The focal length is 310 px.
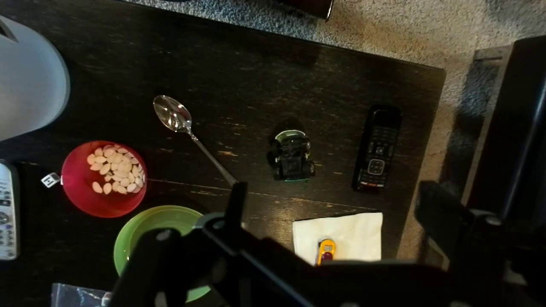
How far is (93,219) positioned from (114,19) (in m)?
0.322

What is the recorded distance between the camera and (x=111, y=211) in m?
0.508

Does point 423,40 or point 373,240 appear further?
point 423,40

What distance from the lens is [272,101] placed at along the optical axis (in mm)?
506

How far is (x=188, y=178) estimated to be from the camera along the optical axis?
0.523 m

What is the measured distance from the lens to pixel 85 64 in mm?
471

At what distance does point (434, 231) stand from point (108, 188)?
0.500 metres

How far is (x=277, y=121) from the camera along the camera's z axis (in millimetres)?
514

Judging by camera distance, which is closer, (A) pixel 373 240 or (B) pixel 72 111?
(B) pixel 72 111

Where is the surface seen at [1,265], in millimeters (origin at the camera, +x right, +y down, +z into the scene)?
(-461, 186, 529)

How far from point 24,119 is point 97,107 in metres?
0.097

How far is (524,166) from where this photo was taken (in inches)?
27.85

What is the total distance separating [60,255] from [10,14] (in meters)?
0.382

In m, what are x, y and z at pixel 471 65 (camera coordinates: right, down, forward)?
(0.587, -0.270, 0.935)

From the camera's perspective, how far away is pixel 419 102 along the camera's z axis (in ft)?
1.719

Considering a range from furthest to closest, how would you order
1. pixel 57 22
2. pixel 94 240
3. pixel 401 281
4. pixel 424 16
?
1. pixel 424 16
2. pixel 94 240
3. pixel 57 22
4. pixel 401 281

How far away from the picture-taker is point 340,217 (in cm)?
56.0

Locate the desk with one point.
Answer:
(273, 220)
